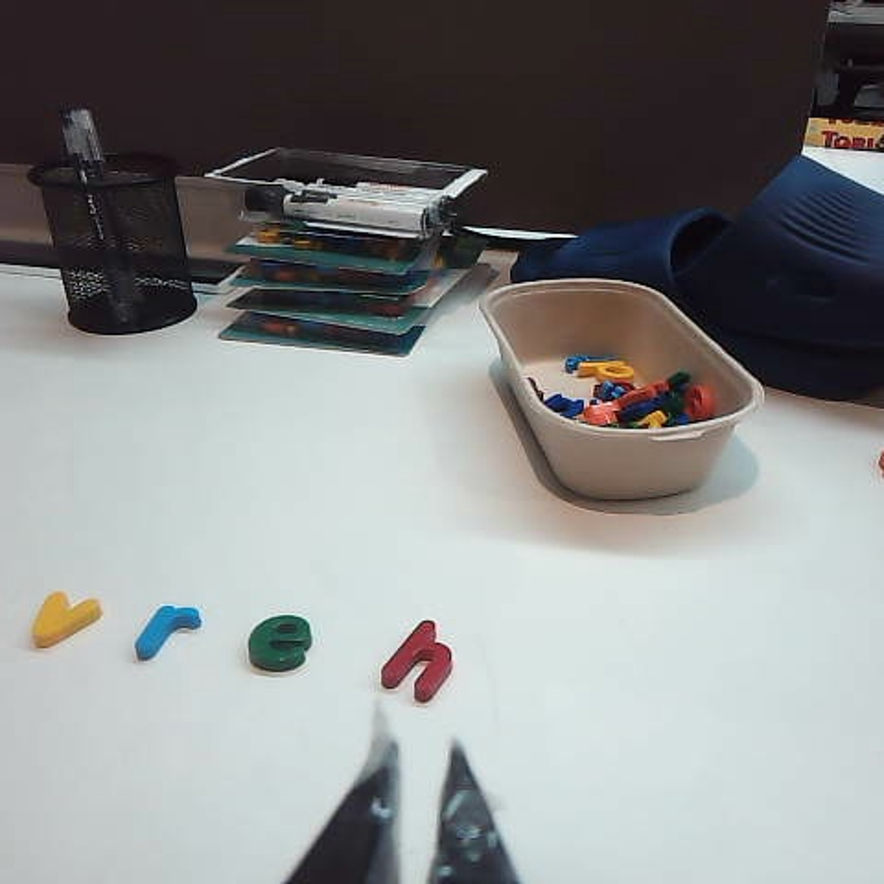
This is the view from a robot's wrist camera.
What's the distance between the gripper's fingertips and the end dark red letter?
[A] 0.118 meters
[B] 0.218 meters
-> B
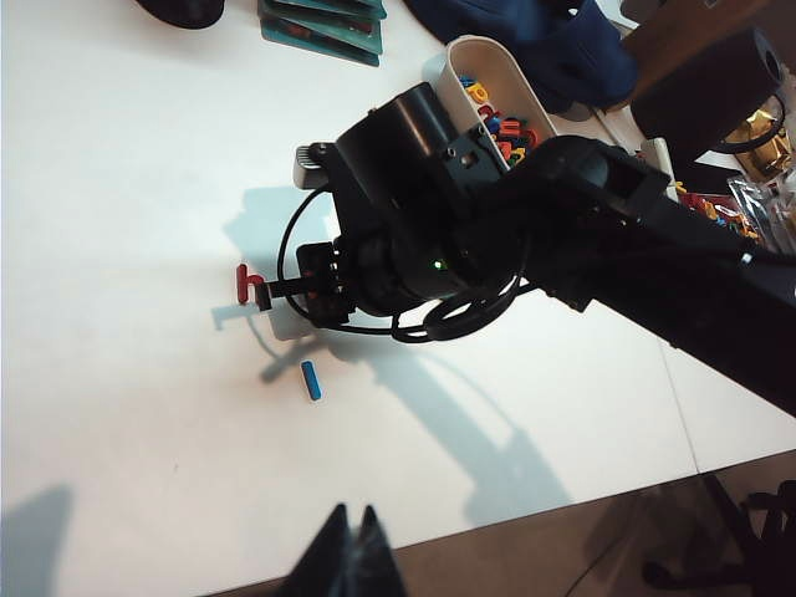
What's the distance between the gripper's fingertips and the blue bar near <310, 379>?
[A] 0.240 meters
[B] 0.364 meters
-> B
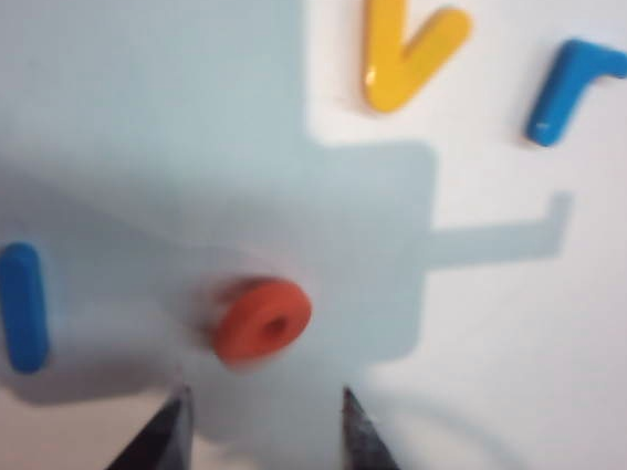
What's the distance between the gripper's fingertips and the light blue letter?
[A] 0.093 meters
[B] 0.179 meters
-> A
